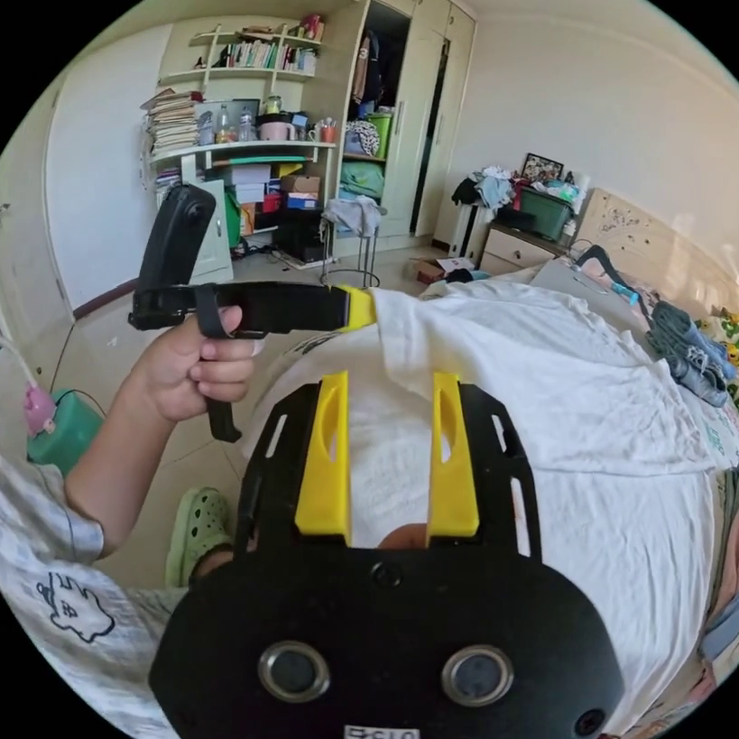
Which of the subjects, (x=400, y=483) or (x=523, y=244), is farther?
(x=523, y=244)

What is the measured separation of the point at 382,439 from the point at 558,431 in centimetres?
19.0

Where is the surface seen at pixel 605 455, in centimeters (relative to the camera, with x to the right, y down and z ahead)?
(25.8, 9.2, 19.2)

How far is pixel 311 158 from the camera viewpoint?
1.702m

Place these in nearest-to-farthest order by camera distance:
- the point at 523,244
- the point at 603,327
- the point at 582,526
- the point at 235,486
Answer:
1. the point at 582,526
2. the point at 603,327
3. the point at 235,486
4. the point at 523,244

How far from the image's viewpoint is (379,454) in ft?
0.671

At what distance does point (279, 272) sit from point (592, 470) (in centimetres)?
234.6

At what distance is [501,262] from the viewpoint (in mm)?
1957

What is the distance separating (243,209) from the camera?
5.932 ft

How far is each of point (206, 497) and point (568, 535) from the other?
2.562 ft

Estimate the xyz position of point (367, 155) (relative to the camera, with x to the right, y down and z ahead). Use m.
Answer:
(-0.050, -2.010, 1.907)

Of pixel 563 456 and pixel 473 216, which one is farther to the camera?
pixel 473 216

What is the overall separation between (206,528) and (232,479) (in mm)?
302

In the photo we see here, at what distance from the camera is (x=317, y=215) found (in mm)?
1956

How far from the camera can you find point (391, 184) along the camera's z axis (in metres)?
2.195

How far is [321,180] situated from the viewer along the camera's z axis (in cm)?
190.0

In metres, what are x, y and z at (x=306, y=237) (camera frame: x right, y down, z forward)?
(-0.572, -1.169, 2.064)

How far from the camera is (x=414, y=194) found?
2.417 m

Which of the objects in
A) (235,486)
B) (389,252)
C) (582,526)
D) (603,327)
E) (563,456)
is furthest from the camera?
(389,252)

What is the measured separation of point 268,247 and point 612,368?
9.478ft

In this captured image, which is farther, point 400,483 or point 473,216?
point 473,216

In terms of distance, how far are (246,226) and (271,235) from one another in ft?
1.517

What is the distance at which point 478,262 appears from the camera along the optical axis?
2.178 meters
